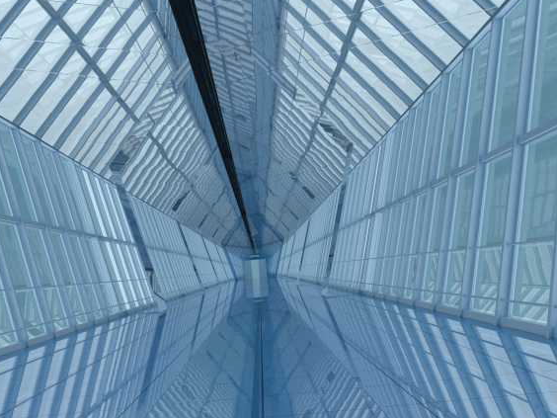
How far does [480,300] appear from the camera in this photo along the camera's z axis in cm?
2486

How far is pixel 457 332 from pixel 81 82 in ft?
21.8

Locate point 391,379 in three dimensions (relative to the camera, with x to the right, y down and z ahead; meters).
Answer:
(0.86, 1.26, 7.09)

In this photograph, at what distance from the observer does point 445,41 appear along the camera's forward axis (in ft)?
46.9

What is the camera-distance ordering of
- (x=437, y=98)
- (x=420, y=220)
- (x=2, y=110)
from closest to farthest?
(x=2, y=110) → (x=420, y=220) → (x=437, y=98)

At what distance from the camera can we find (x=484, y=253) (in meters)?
25.1

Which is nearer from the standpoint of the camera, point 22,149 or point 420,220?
point 22,149

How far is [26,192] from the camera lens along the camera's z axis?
3247cm

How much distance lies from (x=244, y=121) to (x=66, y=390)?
29.0ft

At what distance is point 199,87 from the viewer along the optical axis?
13.2 m

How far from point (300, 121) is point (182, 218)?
36265mm

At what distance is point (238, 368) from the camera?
8883 mm

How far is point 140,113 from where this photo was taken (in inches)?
608

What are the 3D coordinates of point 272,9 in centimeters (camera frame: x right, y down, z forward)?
(-7, -225, 943)

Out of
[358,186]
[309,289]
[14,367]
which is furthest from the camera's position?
[309,289]

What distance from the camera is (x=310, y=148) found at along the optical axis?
23.9 metres

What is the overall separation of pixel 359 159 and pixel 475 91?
651 centimetres

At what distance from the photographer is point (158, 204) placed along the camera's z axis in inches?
1650

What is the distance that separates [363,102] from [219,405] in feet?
41.5

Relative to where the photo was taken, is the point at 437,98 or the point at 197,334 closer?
the point at 197,334

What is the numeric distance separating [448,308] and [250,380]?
6986mm

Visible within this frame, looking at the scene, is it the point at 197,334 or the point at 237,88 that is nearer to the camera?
the point at 237,88

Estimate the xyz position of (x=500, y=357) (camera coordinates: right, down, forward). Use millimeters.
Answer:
(1913, 1213, 7941)
